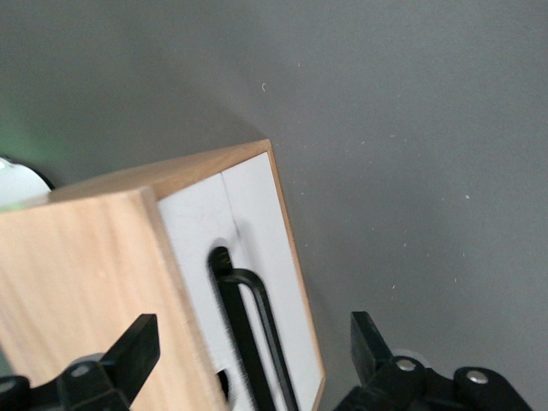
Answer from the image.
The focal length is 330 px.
Is a black bar handle visible? Return a boolean.
True
camera to point <401, 310> distance pls
Measure in inches.
Roughly 15.5 in
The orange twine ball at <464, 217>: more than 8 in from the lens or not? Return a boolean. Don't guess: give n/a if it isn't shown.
n/a
